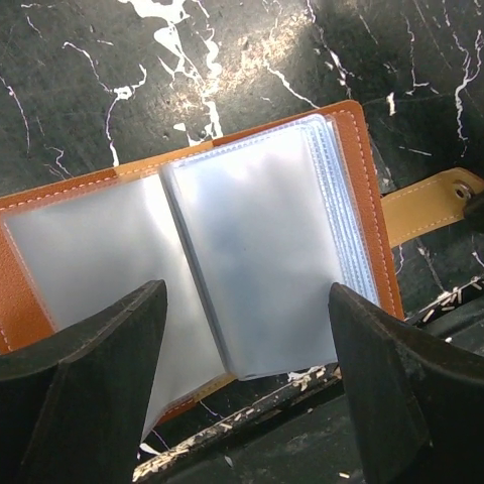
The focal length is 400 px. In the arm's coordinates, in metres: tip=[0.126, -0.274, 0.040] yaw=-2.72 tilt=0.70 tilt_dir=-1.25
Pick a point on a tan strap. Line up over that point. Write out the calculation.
Tan strap: at (431, 204)
Where the gripper would land: (245, 285)
Offset right in the image ≈ 0.079 m
Offset up in the image ≈ 0.032 m
Image right, in the arm's axes = (cos(yaw), sin(yaw)) = (cos(-2.72), sin(-2.72)) = (-0.912, -0.409)
Image up, in the arm's axes = (-sin(yaw), cos(yaw)) = (0.409, -0.912)
Move = offset right × image right + offset up × image up = 0.079 × (-0.912, -0.409) + 0.032 × (0.409, -0.912) = (-0.059, -0.061) m
Target = tip + move = (0.126, -0.274) + (-0.059, -0.061) = (0.067, -0.335) m
Distance to move = √((-0.059)² + (-0.061)²) = 0.085 m
Lined up before moving (within 0.02 m)? 0.085 ≥ 0.02, so no
